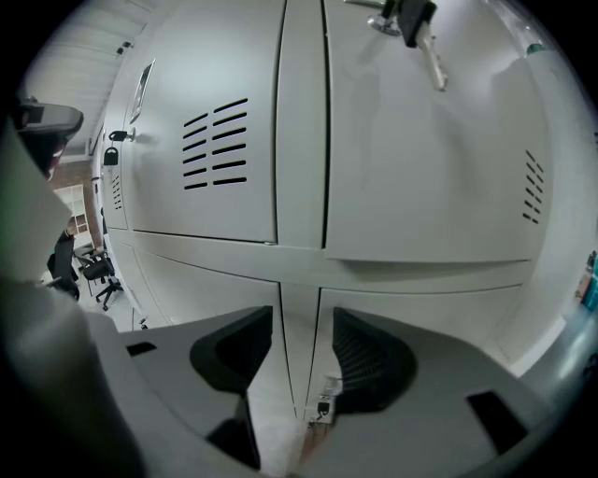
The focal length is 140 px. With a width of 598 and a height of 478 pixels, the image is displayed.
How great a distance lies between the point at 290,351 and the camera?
5.20 inches

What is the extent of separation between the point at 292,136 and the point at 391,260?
0.288 ft

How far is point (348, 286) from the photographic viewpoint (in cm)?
9.2

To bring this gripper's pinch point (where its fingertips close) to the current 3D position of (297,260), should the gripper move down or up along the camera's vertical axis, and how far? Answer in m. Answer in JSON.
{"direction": "up", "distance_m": 0.039}

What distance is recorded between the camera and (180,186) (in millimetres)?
97

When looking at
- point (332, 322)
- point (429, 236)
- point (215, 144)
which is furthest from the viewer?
point (332, 322)

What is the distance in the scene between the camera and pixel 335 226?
6.8cm

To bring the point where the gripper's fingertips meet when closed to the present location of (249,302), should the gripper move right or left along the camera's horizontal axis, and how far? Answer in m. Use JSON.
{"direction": "left", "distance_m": 0.041}

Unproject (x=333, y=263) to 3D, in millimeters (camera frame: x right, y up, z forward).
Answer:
(20, -16, 89)

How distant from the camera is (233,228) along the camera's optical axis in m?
0.097

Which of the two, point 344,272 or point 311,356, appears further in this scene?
point 311,356

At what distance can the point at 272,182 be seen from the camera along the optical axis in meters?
0.082

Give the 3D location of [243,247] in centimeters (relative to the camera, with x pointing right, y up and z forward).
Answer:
(-4.3, -0.6, 10.0)

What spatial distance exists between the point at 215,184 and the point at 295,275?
89mm

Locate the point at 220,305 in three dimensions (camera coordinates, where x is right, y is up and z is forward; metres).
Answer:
(-0.087, -0.071, 0.130)

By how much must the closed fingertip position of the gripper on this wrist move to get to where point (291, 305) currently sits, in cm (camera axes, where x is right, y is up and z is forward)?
(-0.2, -0.1, 0.2)

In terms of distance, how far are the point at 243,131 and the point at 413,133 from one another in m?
0.098

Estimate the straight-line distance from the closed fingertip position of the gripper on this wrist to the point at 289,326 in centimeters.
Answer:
3.0

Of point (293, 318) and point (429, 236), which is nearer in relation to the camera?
point (429, 236)

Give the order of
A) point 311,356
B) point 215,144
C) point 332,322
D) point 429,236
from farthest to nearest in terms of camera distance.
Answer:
point 311,356, point 332,322, point 215,144, point 429,236

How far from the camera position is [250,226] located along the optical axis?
9.4cm

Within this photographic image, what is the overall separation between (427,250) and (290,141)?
9.8 cm

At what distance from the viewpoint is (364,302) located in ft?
0.308

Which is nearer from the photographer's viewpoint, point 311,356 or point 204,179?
point 204,179

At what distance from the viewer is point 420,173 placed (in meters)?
0.051

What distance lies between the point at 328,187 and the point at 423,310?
0.119m

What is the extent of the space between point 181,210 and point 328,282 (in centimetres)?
13.9
